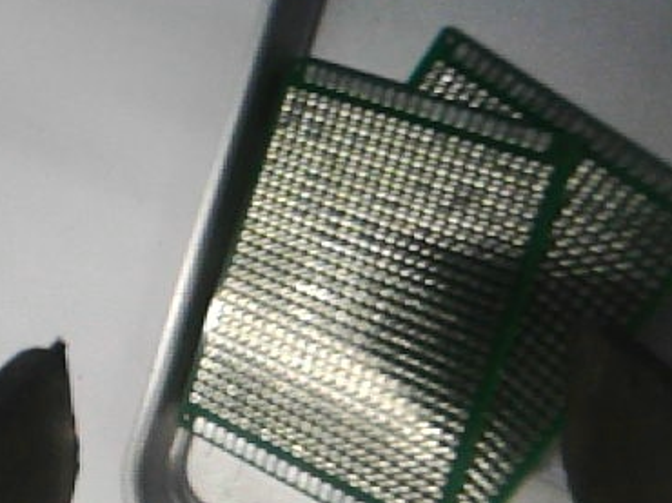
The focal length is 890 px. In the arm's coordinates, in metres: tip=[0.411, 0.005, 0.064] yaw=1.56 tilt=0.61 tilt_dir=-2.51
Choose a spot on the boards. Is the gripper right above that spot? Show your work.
Boards: at (326, 369)
Spot straight below the gripper: (436, 359)
Offset right in the picture: about -0.023 m
Offset up in the picture: about -0.002 m
Picture right, in the arm's axes = (cos(yaw), sin(yaw)) = (cos(1.56), sin(1.56)) = (0.011, 1.000)
Picture up, in the arm's axes = (-sin(yaw), cos(yaw)) = (-1.000, 0.011)
Move = offset right * picture right + offset up * picture up = -0.023 * (0.011, 1.000) + (-0.002) * (-1.000, 0.011) = (0.002, -0.023) m
Goal = tip + move = (0.411, 0.005) + (0.002, -0.023) = (0.413, -0.018) m
Distance to move = sqrt(0.002^2 + (-0.023)^2) = 0.023 m
Lined up (within 0.02 m)? 0.023 >= 0.02, so no
